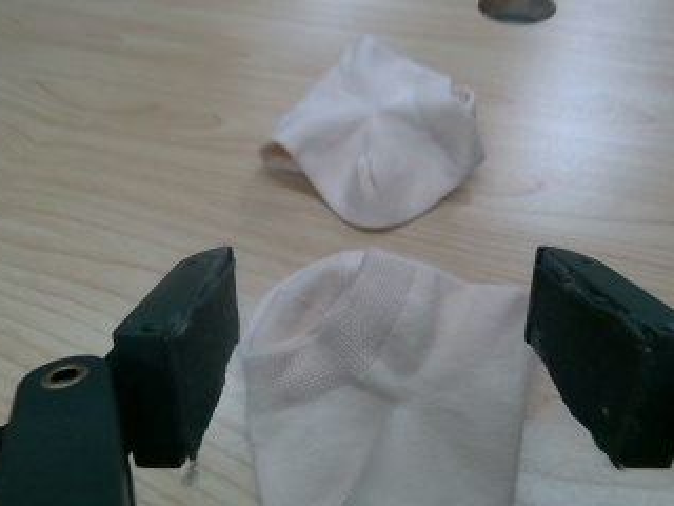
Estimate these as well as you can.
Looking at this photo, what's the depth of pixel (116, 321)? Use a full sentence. As far as I can tell, pixel (116, 321) is 18 centimetres from the camera.
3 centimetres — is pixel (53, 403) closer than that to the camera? Nope.
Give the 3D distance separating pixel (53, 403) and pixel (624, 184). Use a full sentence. The direct distance between pixel (53, 403) and pixel (624, 184) works out to 22 centimetres.
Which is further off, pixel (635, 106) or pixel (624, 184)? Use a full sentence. Of pixel (635, 106) and pixel (624, 184), the one sitting further away is pixel (635, 106).
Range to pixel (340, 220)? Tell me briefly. The depth of pixel (340, 220) is 20 centimetres.
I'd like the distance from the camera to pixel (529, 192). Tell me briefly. The camera's distance to pixel (529, 192) comes out to 20 centimetres.
